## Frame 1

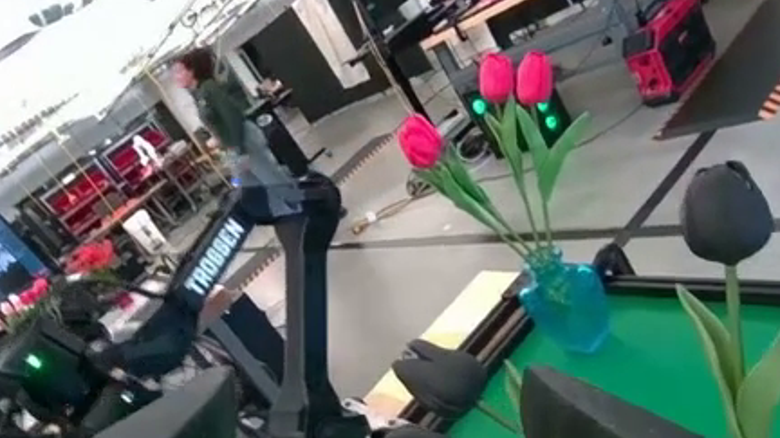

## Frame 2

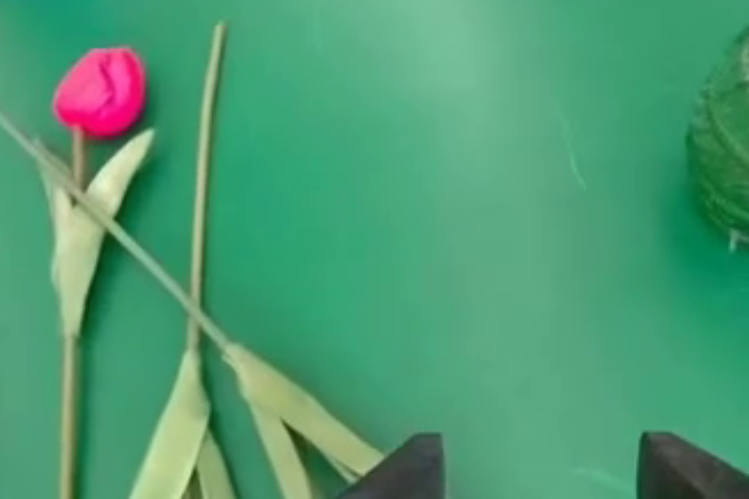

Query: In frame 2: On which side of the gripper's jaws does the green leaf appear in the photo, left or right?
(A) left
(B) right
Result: A
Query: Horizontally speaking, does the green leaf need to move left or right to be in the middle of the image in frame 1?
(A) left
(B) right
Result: A
